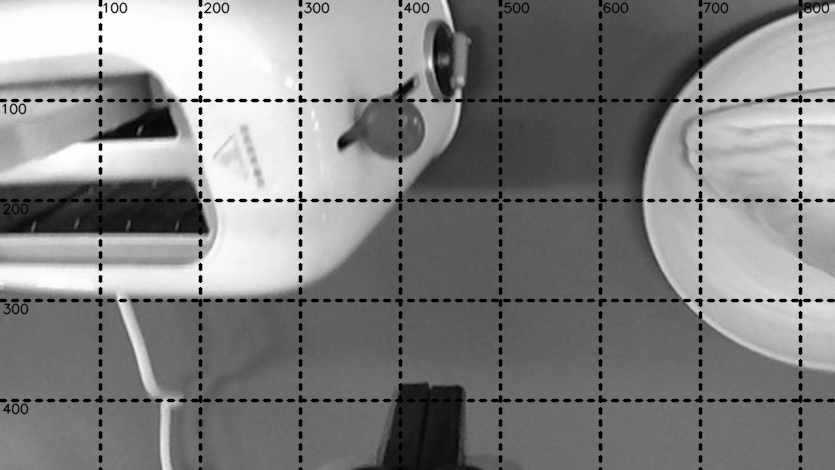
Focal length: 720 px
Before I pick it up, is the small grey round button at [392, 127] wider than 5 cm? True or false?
false
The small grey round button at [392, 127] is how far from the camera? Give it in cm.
25.8
